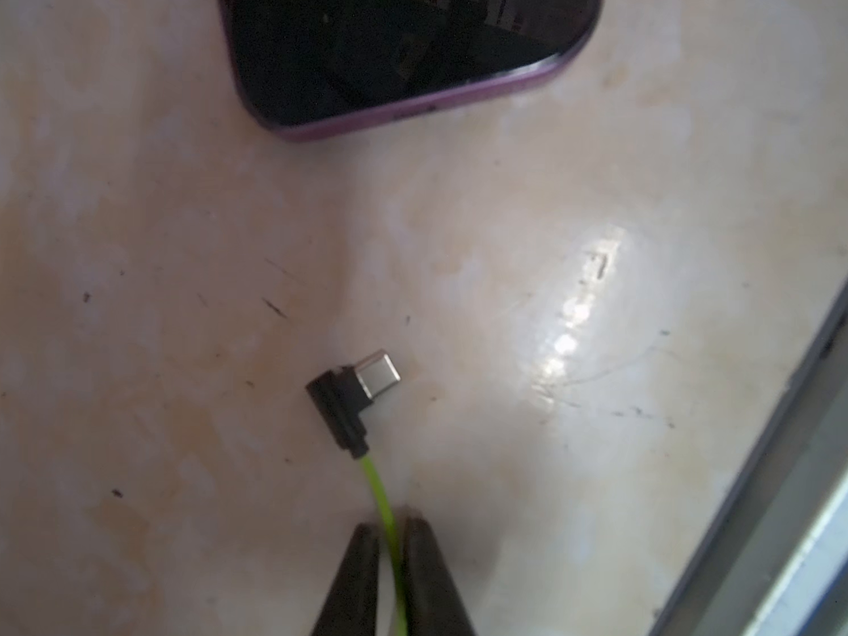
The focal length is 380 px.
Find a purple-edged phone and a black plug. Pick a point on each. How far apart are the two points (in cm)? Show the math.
Purple-edged phone: at (345, 59), depth ≈ 7.4 cm
Black plug: at (342, 391), depth ≈ 8.9 cm
Difference in the image plane ≈ 6.2 cm
Depth difference = 8.9 - 7.4 = 1.5 cm
Distance = sqrt(difference in the image plane^2 + depth difference^2) = sqrt(6.2^2 + 1.5^2) = 6.4 cm
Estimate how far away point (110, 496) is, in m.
0.108
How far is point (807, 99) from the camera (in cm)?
7.0
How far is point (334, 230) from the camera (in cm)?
8.6
